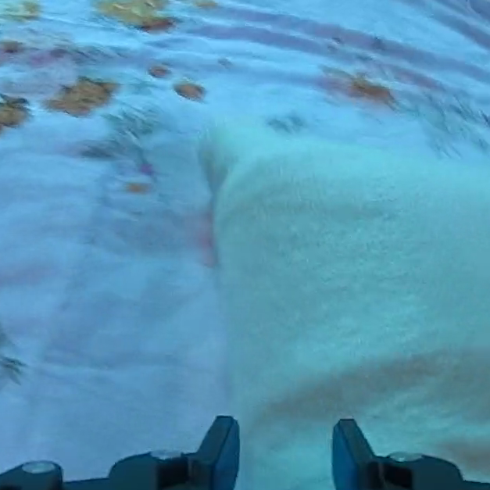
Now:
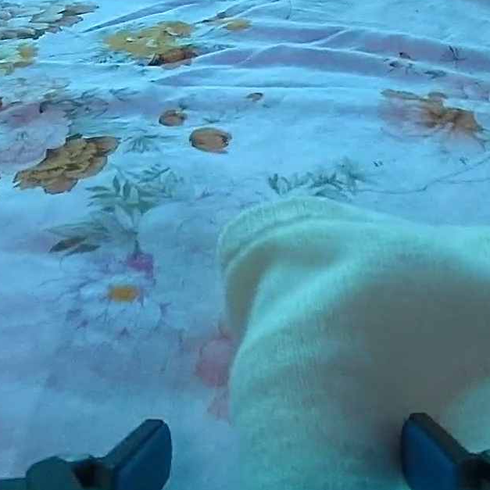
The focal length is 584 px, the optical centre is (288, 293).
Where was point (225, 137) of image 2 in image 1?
[201, 90]
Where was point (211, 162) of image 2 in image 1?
[193, 107]
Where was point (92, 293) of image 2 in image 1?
[115, 186]
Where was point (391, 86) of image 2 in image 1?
[327, 63]
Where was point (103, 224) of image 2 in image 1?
[118, 141]
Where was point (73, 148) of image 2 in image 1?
[85, 87]
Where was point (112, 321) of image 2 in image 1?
[130, 205]
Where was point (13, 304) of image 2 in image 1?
[55, 189]
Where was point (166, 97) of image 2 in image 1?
[154, 56]
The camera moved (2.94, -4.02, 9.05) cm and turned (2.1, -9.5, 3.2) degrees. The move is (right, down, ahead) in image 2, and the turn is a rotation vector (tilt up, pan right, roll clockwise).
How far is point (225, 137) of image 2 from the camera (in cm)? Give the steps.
Same point in image 1: (201, 90)
Lens distortion: too large to triangulate
Estimated depth ≈ 28.6 cm
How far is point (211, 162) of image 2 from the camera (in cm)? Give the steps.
Same point in image 1: (193, 107)
Lens distortion: too large to triangulate
Estimated depth ≈ 26.9 cm
